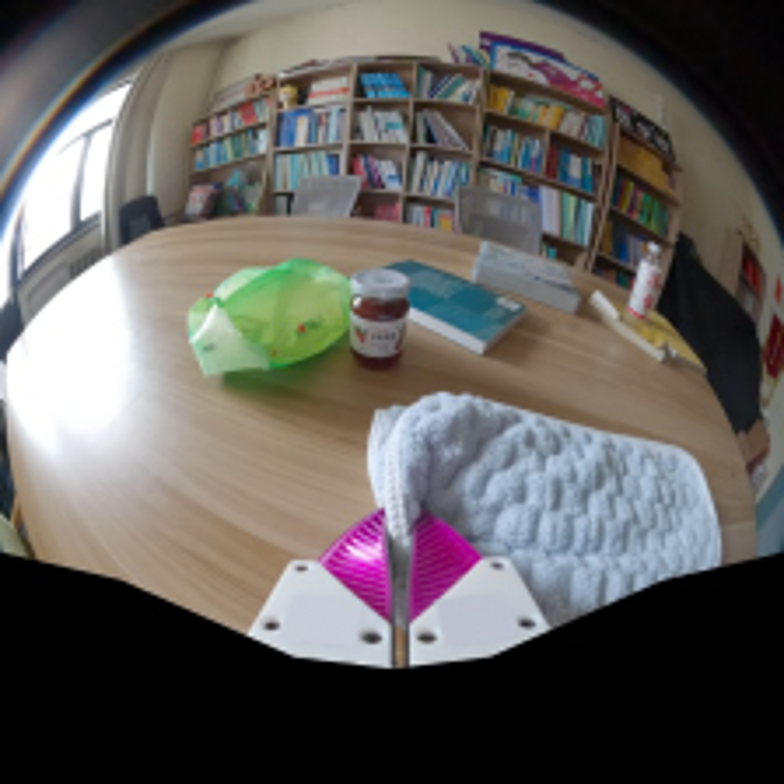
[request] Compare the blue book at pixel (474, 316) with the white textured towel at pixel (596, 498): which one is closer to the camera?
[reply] The white textured towel
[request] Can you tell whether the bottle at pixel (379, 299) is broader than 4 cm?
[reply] Yes
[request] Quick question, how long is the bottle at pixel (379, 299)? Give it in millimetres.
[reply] About 95 mm
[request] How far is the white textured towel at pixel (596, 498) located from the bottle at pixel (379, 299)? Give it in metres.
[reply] About 0.251 m
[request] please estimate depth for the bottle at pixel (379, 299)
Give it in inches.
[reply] About 10.7 in
